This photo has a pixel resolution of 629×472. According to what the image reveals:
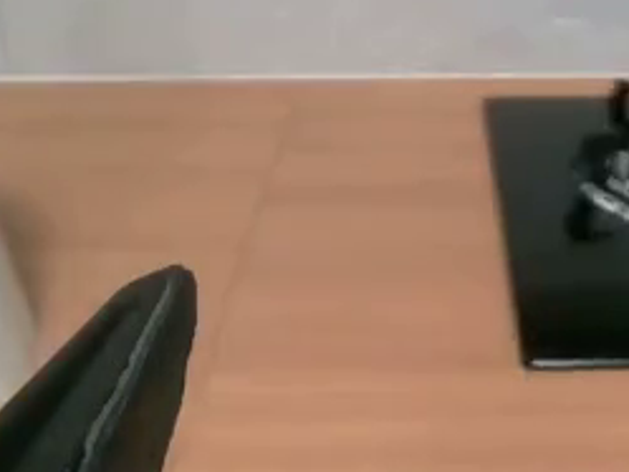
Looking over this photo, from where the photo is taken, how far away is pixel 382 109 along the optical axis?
857 millimetres

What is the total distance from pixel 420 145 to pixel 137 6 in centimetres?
38.7

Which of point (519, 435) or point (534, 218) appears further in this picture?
point (534, 218)

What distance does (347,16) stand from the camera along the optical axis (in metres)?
0.954

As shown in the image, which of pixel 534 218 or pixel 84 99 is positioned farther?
pixel 84 99

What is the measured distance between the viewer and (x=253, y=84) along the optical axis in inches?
36.45

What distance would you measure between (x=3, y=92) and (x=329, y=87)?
0.352 meters

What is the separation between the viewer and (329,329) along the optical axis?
54.8 cm

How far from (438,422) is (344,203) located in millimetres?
266

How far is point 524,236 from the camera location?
0.626 meters

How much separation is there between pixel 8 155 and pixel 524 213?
47.0cm

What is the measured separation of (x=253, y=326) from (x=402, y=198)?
0.201m

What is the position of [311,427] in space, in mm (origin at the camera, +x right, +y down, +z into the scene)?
(-1, 110, 473)

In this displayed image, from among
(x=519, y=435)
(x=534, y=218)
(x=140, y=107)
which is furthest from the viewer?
(x=140, y=107)

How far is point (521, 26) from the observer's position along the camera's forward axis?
940 mm

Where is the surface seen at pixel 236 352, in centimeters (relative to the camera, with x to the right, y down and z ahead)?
(-4.8, 7.5, 53.5)

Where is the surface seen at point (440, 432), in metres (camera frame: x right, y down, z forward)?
(0.073, 0.114, 0.465)

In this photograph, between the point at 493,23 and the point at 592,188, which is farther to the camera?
the point at 493,23

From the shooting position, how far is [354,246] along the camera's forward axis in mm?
638

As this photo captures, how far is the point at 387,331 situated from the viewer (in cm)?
54.1

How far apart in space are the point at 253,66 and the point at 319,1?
106mm

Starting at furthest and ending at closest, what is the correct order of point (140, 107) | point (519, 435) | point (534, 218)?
1. point (140, 107)
2. point (534, 218)
3. point (519, 435)

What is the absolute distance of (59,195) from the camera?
72.8 cm
